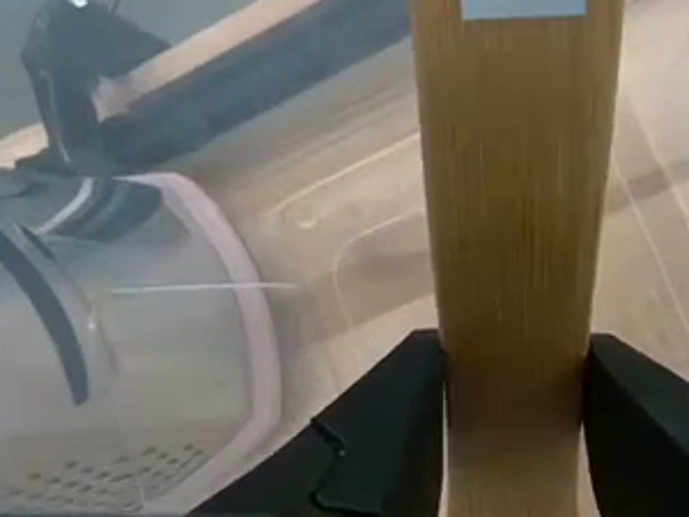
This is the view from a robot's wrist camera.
[INFO] the surface at x=481, y=81–the wooden utensil at x=513, y=175 distance: 1.1 centimeters.
[INFO] the wooden utensil at x=513, y=175 range from camera: 8.2 centimeters.
[INFO] greater camera distance (the surface at x=253, y=141, the surface at x=111, y=366): The surface at x=253, y=141.
[INFO] more distant of the surface at x=481, y=81 / the surface at x=281, y=306: The surface at x=281, y=306.
